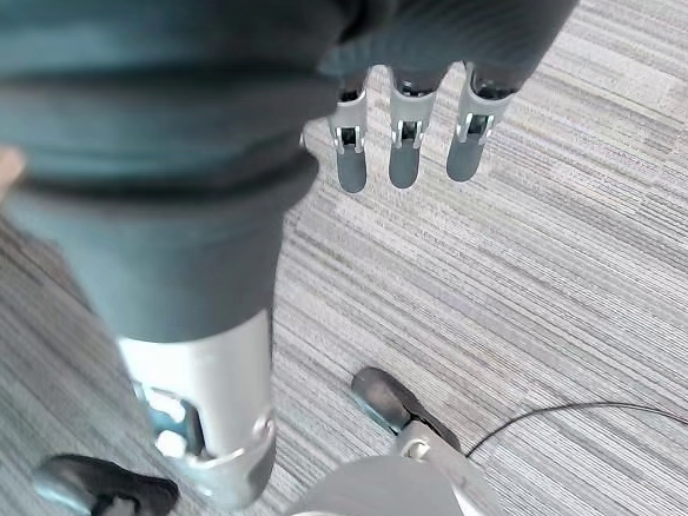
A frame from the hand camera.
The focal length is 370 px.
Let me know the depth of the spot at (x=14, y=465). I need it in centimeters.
70.7 cm
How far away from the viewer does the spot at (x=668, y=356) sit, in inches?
21.0 in
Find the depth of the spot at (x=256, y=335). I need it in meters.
0.070 m
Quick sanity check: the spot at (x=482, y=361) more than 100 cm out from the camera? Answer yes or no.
no
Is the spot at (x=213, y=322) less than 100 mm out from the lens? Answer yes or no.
yes
